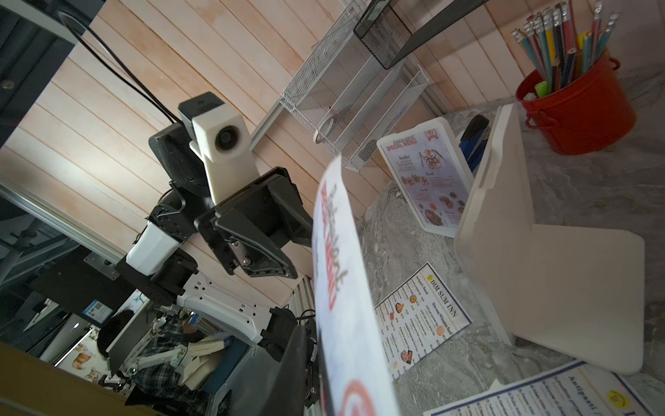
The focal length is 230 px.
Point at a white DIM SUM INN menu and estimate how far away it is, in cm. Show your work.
Pixel: (421, 315)
Edge pixels: (391, 293), (433, 349)
Size in pixels = sqrt((433 - 391)^2 + (349 - 293)^2) = 70 px
Real size ≈ 12.9 cm
Depth = focal length * real size / size in pixels = 230 * 12.9 / 70 = 42.4 cm
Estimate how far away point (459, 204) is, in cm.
39.0
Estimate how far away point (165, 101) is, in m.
0.70
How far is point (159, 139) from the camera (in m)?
0.24
